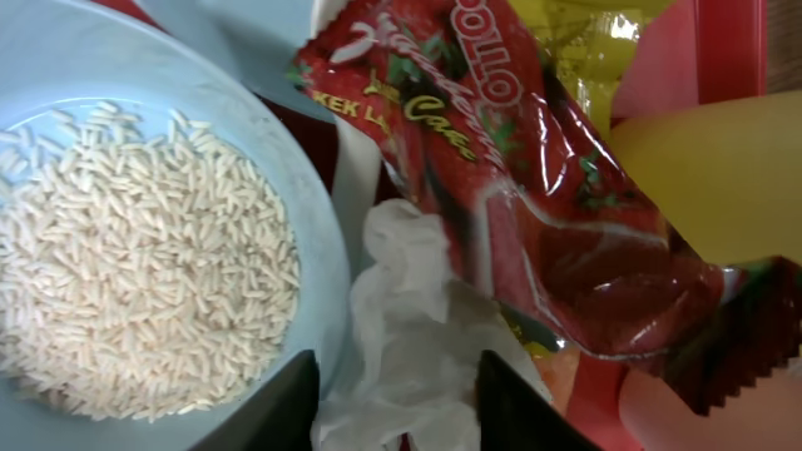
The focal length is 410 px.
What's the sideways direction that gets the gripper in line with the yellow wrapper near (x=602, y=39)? Right.
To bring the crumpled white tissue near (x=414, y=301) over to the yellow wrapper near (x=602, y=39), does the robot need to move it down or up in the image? Up.
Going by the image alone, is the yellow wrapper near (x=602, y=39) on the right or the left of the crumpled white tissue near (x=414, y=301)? Right.
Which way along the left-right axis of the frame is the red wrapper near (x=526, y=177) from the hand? Right.
